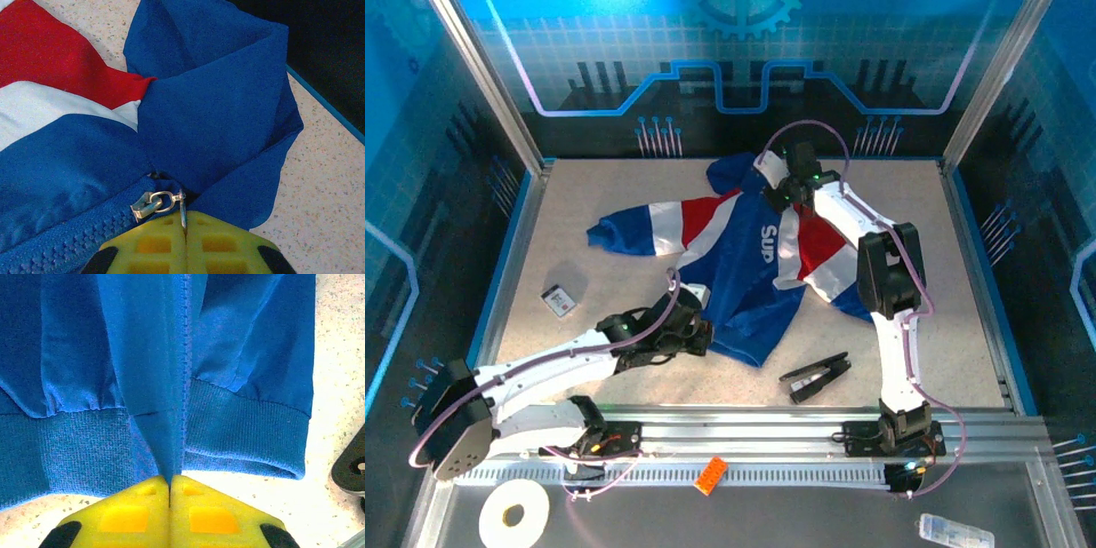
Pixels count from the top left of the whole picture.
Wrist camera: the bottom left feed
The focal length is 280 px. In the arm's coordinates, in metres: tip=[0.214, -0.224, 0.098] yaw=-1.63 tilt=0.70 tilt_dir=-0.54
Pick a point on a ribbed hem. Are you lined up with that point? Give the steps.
Ribbed hem: pixel (79, 454)
Going straight down, the gripper lands at: (129, 468)
Error right in the picture ≈ -0.025 m
Error up in the picture ≈ 0.008 m
Picture right, in the arm's axes = (cos(yaw), sin(yaw)) = (cos(-1.63), sin(-1.63)) = (-0.059, -0.998)
Picture up, in the arm's axes = (-sin(yaw), cos(yaw)) = (0.998, -0.059)
Move = error right × picture right + error up × picture up = -0.025 × (-0.059, -0.998) + 0.008 × (0.998, -0.059) = (0.009, 0.024) m
Goal = tip + move = (0.214, -0.224) + (0.009, 0.024) = (0.223, -0.200) m
Length of the move = √(0.009² + 0.024²) = 0.026 m
Lined up (within 0.02 m)? 0.026 ≥ 0.02, so no
